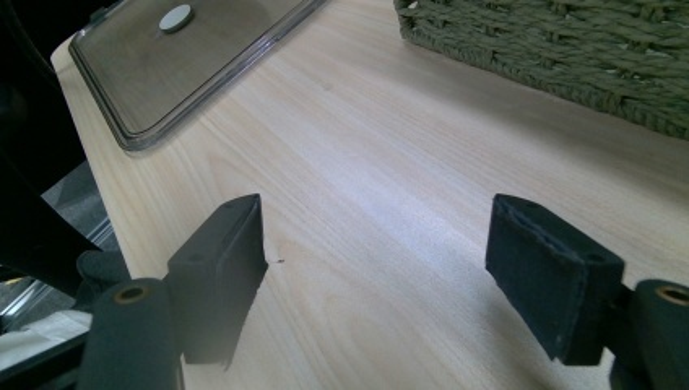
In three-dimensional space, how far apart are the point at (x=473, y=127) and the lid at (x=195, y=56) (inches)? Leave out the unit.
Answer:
9.3
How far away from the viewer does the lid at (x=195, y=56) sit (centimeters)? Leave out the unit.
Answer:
28.9
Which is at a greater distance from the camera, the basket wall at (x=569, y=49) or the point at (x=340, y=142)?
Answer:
point at (x=340, y=142)
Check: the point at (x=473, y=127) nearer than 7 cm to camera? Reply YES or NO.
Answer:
NO
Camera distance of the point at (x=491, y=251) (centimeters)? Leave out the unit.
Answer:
9.6
